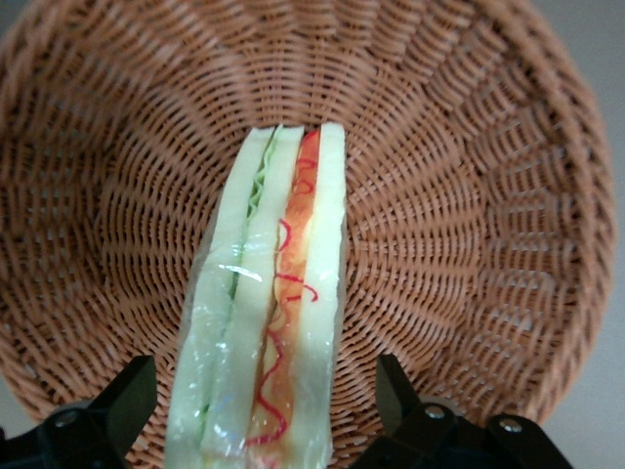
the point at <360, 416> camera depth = 23 cm
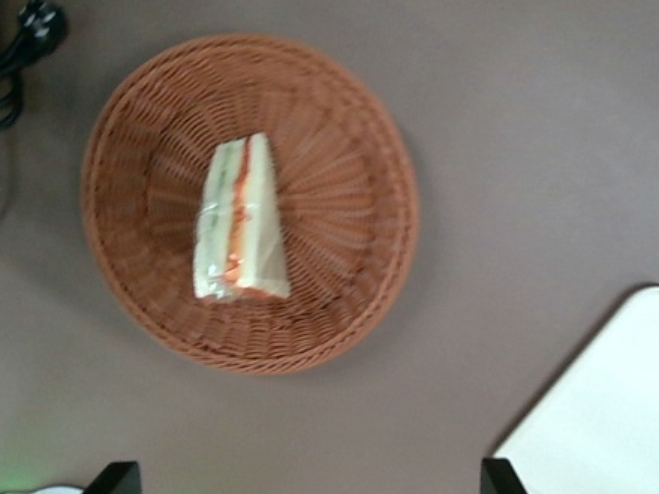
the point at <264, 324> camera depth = 57 cm
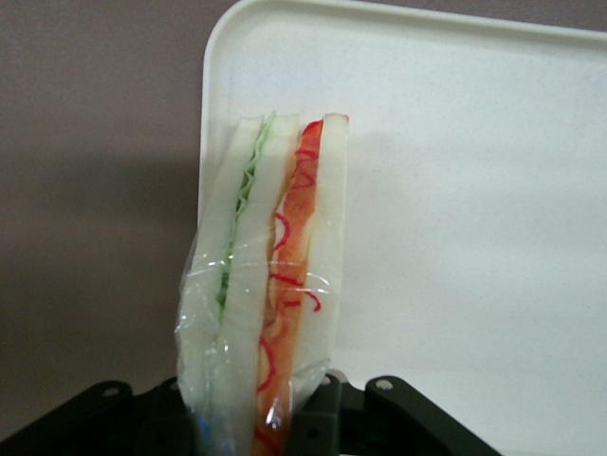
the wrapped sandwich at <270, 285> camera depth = 11 cm
